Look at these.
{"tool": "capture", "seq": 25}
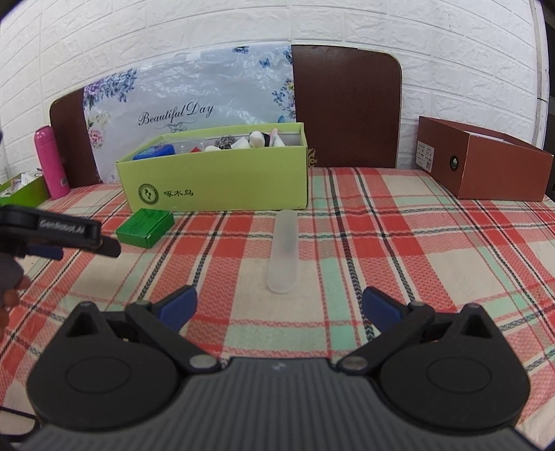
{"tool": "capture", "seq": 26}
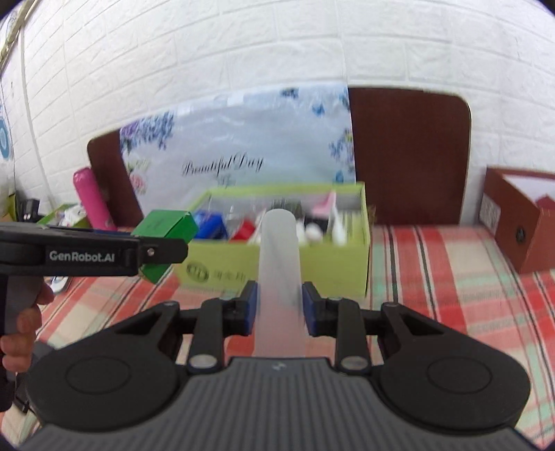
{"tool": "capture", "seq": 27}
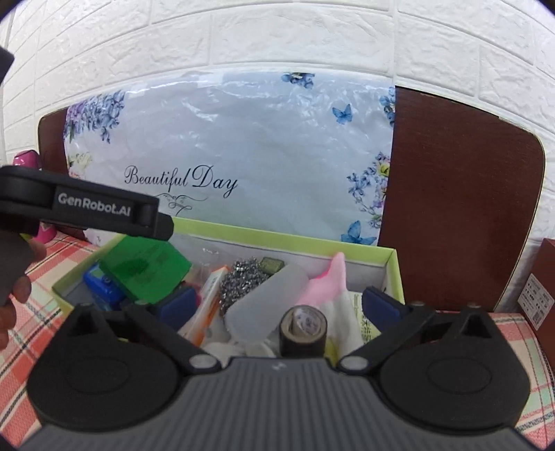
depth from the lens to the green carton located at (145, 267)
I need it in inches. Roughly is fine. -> 7
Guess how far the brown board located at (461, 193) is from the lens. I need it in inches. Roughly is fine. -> 9
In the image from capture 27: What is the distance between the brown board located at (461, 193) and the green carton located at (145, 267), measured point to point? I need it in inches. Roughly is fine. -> 12
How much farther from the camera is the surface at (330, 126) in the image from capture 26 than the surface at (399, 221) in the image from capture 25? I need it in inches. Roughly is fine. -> 3
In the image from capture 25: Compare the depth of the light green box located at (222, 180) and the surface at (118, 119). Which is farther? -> surface at (118, 119)
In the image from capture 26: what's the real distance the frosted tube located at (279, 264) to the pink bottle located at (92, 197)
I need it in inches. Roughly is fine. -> 24
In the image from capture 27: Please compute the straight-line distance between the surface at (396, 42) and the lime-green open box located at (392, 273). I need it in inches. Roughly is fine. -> 9
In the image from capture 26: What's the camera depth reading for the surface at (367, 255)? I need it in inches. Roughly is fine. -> 10
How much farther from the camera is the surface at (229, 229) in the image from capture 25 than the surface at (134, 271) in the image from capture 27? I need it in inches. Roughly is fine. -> 5
